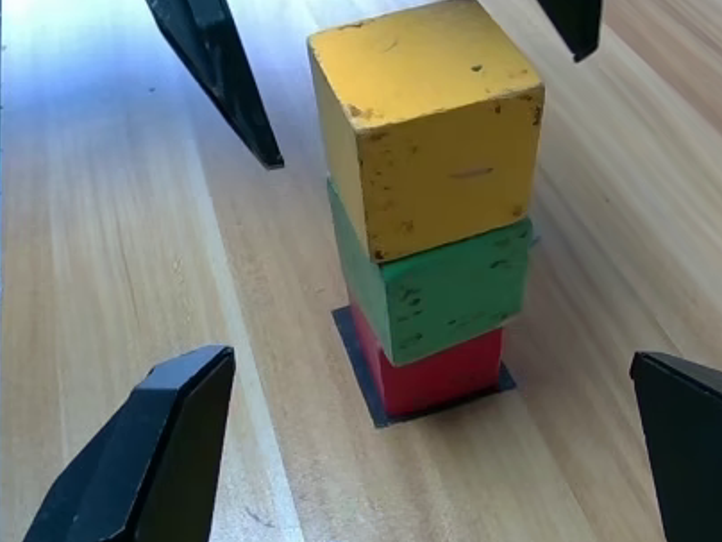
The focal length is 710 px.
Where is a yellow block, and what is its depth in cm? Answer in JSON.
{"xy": [429, 99], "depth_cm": 14.7}
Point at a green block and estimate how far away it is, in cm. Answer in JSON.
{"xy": [433, 299], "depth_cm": 18.2}
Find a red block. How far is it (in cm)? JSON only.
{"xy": [461, 371], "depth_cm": 22.4}
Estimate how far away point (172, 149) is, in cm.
33.9
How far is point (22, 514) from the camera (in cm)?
22.4
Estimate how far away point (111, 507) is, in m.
0.082
